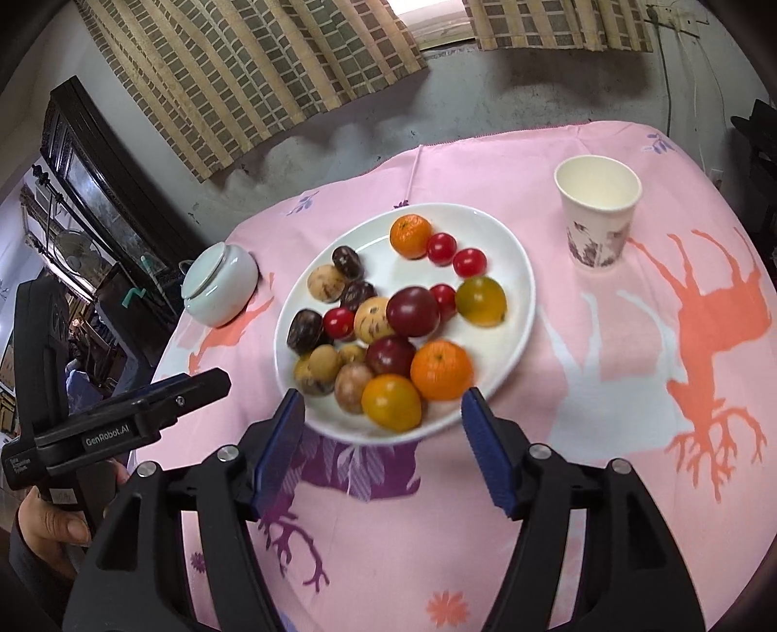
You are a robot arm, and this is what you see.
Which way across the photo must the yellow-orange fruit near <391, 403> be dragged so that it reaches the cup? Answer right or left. right
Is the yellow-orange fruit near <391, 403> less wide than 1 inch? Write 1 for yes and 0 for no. 0
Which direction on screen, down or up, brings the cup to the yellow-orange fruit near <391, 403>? down
